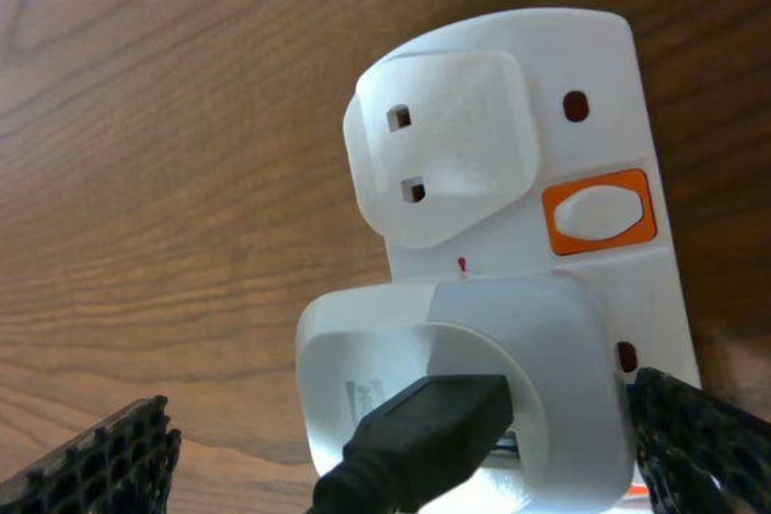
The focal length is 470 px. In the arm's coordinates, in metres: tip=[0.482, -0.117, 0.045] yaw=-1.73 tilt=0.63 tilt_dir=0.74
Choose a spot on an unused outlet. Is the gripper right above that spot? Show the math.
Unused outlet: at (450, 136)
Spot straight below the gripper: (380, 424)
Error right in the picture ~ 0.006 m
Error up in the picture ~ 0.061 m
Picture right, in the arm's axes = (cos(yaw), sin(yaw)) = (cos(-1.73), sin(-1.73)) = (-0.159, -0.987)
Picture up, in the arm's axes = (-sin(yaw), cos(yaw)) = (0.987, -0.159)
Move = error right * picture right + error up * picture up = 0.006 * (-0.159, -0.987) + 0.061 * (0.987, -0.159) = (0.059, -0.016) m
New position = tip + move = (0.482, -0.117) + (0.059, -0.016) = (0.541, -0.133) m
Length of the move = sqrt(0.059**2 + (-0.016)**2) = 0.061 m
Lined up (within 0.02 m)? 0.061 >= 0.02, so no
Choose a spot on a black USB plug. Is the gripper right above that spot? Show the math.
Black USB plug: at (429, 434)
Spot straight below the gripper: (380, 424)
Error right in the picture ~ 0.023 m
Error up in the picture ~ 0.015 m, after correcting for the viewing angle (in raw pixels, the point is below the landing spot)
Picture right, in the arm's axes = (cos(yaw), sin(yaw)) = (cos(-1.73), sin(-1.73)) = (-0.159, -0.987)
Picture up, in the arm's axes = (-sin(yaw), cos(yaw)) = (0.987, -0.159)
Move = error right * picture right + error up * picture up = 0.023 * (-0.159, -0.987) + 0.015 * (0.987, -0.159) = (0.011, -0.025) m
New position = tip + move = (0.482, -0.117) + (0.011, -0.025) = (0.493, -0.142) m
Length of the move = sqrt(0.011**2 + (-0.025)**2) = 0.027 m
Lined up (within 0.02 m)? 0.027 >= 0.02, so no
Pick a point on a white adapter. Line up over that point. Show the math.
White adapter: at (557, 343)
Spot straight below the gripper: (380, 424)
Error right in the picture ~ 0.034 m
Error up in the picture ~ 0.022 m
Picture right, in the arm's axes = (cos(yaw), sin(yaw)) = (cos(-1.73), sin(-1.73)) = (-0.159, -0.987)
Picture up, in the arm's axes = (-sin(yaw), cos(yaw)) = (0.987, -0.159)
Move = error right * picture right + error up * picture up = 0.034 * (-0.159, -0.987) + 0.022 * (0.987, -0.159) = (0.016, -0.037) m
New position = tip + move = (0.482, -0.117) + (0.016, -0.037) = (0.498, -0.154) m
Length of the move = sqrt(0.016**2 + (-0.037)**2) = 0.040 m
Lined up before moving (within 0.02 m)? 0.040 >= 0.02, so no
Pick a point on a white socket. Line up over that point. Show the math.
White socket: at (557, 172)
Spot straight below the gripper: (380, 424)
Error right in the picture ~ 0.029 m
Error up in the picture ~ 0.052 m
Picture right, in the arm's axes = (cos(yaw), sin(yaw)) = (cos(-1.73), sin(-1.73)) = (-0.159, -0.987)
Picture up, in the arm's axes = (-sin(yaw), cos(yaw)) = (0.987, -0.159)
Move = error right * picture right + error up * picture up = 0.029 * (-0.159, -0.987) + 0.052 * (0.987, -0.159) = (0.047, -0.037) m
New position = tip + move = (0.482, -0.117) + (0.047, -0.037) = (0.529, -0.154) m
Length of the move = sqrt(0.047**2 + (-0.037)**2) = 0.060 m
Lined up before moving (within 0.02 m)? 0.060 >= 0.02, so no
